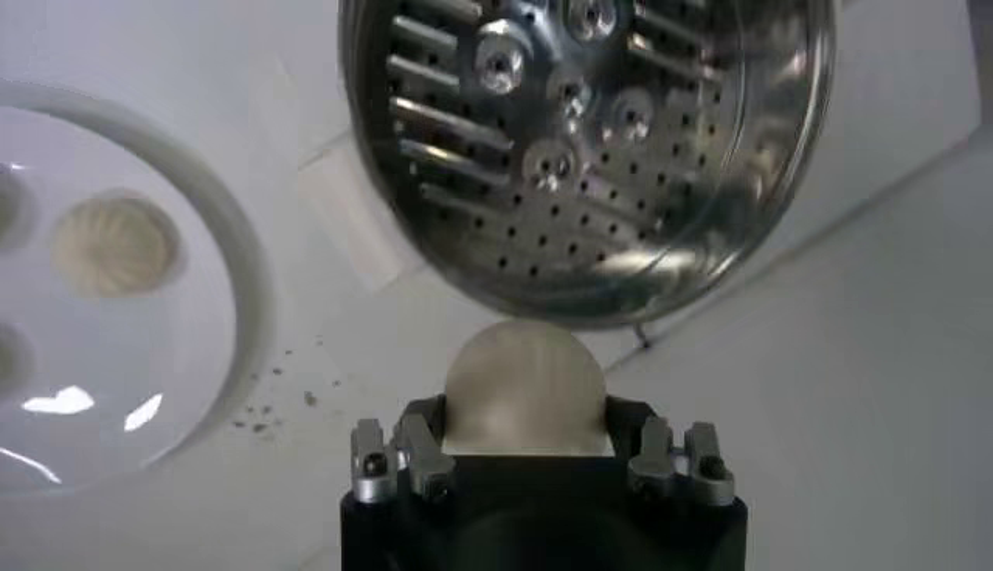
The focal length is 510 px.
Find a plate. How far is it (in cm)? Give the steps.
Location: (115, 365)
Opposite edges: (117, 146), (117, 474)
Span in pixels = 474 - 146 = 328 px
Actual span ~ 29.2 cm
Depth = focal length * actual span / span in pixels = 510 * 29.2 / 328 = 45.4 cm
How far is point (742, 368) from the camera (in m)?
0.625
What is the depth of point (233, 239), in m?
0.454
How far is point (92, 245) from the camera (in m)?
0.392
